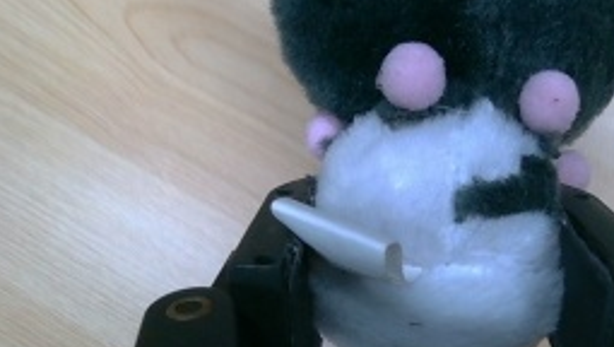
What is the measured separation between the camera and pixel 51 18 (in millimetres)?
212

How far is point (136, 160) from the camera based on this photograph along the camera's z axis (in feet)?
0.650

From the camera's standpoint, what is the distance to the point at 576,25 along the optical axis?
0.077m

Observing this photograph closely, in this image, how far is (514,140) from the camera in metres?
0.080

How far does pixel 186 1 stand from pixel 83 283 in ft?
0.353

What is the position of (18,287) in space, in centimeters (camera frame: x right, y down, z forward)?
(-10.4, 4.2, 20.5)

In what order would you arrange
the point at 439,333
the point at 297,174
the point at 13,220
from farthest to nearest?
the point at 13,220, the point at 297,174, the point at 439,333

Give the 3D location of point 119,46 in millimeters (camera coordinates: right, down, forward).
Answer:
(-67, -45, 204)

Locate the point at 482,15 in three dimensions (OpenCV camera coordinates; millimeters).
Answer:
(27, -24, 78)

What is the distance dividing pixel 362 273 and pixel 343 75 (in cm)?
3.3

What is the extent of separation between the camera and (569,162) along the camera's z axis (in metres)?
0.105

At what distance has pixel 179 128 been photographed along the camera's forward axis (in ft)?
0.641

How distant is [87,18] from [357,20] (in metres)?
0.155

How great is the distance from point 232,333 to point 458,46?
5.4cm

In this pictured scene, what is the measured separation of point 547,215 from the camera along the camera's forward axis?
3.21 inches

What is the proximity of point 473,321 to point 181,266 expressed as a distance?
0.133 metres

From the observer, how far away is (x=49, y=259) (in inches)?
7.98

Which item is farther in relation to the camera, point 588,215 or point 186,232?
point 186,232

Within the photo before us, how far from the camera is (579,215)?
0.084 metres

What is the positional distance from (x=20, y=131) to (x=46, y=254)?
0.047 metres

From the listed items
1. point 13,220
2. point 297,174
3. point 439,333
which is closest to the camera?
point 439,333

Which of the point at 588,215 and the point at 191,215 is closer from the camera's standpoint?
the point at 588,215
